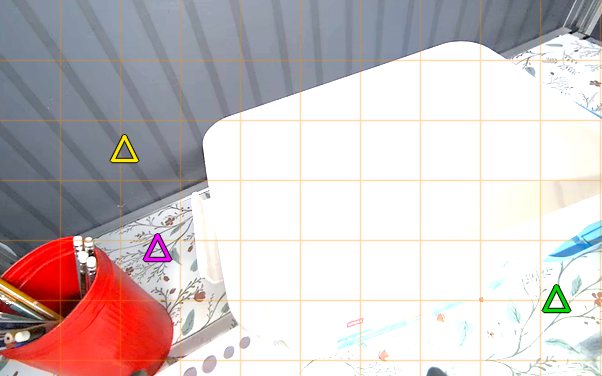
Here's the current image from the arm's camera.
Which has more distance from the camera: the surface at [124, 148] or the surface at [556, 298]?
the surface at [124, 148]
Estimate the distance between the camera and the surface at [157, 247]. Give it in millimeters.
458 mm
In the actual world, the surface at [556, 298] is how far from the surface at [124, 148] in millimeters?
597 mm
